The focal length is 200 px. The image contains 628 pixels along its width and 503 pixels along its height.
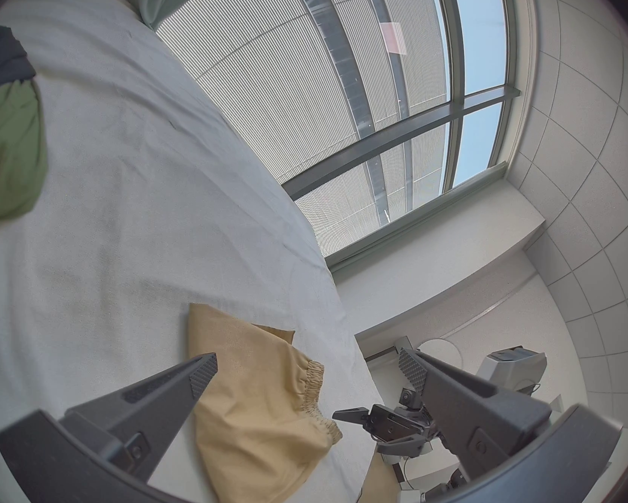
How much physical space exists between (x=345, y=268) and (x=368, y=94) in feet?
5.367

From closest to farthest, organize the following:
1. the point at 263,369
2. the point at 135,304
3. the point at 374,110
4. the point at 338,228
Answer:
1. the point at 135,304
2. the point at 263,369
3. the point at 374,110
4. the point at 338,228

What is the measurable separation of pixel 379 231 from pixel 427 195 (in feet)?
2.373

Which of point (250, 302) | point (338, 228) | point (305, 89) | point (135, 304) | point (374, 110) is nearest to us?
point (135, 304)

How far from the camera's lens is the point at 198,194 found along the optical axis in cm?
33.0

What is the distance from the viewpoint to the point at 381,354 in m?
2.183

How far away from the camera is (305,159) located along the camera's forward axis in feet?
4.279

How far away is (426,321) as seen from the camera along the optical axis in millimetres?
2199

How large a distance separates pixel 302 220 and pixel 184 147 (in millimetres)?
1036

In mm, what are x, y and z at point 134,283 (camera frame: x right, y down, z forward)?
(-183, 32, 152)

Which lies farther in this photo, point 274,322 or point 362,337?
point 362,337

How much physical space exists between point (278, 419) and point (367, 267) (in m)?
1.982

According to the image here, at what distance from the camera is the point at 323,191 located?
1487 mm

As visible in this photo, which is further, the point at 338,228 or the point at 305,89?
the point at 338,228

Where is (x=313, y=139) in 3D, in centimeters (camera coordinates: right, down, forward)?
(0.2, -74.4, 119.9)

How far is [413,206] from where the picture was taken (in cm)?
202.3

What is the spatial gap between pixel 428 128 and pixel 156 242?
1.728 metres

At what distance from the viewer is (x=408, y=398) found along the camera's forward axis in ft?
0.778

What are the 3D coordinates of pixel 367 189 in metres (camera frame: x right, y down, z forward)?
(0.462, -0.530, 1.614)

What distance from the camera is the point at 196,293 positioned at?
0.229 meters

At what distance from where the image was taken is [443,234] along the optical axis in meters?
1.893

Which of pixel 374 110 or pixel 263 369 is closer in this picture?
pixel 263 369

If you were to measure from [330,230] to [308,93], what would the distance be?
118.3cm
